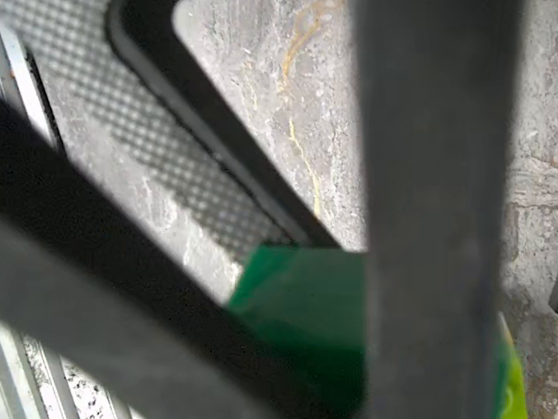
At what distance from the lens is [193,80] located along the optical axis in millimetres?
83

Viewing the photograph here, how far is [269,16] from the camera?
27.2 cm

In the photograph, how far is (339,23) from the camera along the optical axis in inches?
10.29

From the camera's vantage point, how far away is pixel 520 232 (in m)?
0.240

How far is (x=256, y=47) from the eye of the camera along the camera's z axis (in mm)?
274

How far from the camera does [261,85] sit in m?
0.274

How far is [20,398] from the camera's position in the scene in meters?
0.321

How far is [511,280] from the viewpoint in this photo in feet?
0.795

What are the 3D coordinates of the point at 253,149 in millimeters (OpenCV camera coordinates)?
(-3, -8, 85)

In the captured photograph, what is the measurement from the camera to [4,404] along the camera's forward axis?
12.79 inches
